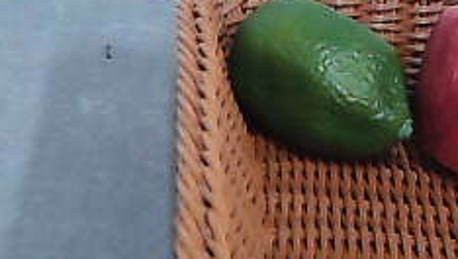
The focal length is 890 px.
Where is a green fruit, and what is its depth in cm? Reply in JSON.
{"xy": [318, 77], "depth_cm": 34.8}
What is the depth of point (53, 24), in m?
0.490
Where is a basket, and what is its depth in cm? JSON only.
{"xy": [278, 224], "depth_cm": 33.4}
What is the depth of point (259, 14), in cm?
37.0
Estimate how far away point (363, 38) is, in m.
0.357
